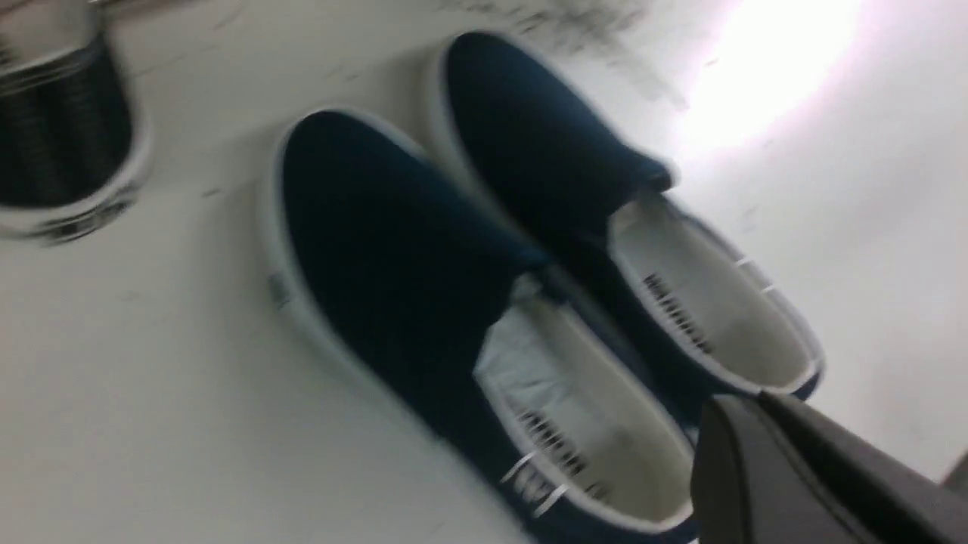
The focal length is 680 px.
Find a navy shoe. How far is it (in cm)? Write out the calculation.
Location: (414, 292)
Opposite edges: (417, 417), (547, 269)
Span in pixels = √((547 - 417)² + (417 - 269)²) = 197 px
Real span ≈ 9.0 cm
Depth = focal length · real span / span in pixels = 680 · 9.0 / 197 = 31.1 cm
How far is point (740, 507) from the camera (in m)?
0.091
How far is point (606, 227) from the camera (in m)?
0.337
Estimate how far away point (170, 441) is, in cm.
31.7
